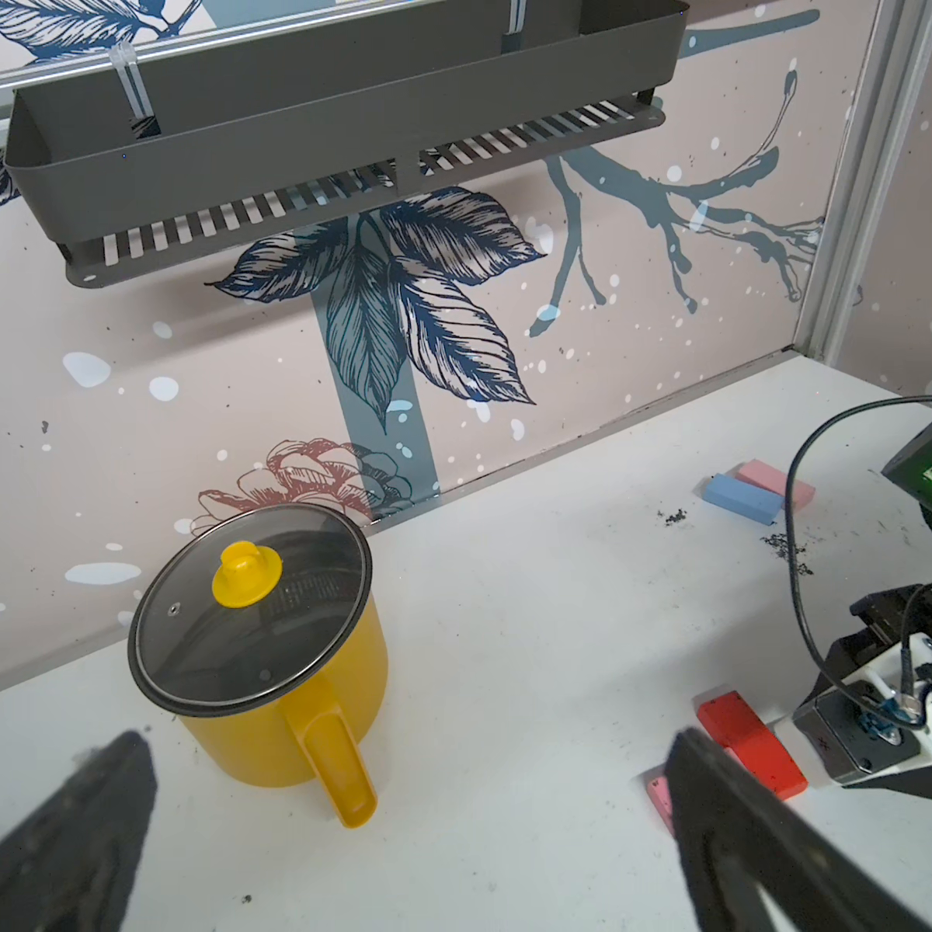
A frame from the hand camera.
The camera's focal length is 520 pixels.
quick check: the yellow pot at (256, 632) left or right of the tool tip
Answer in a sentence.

In the photo, the yellow pot is found to the left of the gripper.

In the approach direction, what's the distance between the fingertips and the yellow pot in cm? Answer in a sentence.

Only counting the approach direction, the yellow pot is forward of the fingertip plane by 19.0 centimeters.

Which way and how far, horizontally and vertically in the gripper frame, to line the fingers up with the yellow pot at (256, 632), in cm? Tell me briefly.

You'd move 9.6 centimeters left and 15.9 centimeters down.

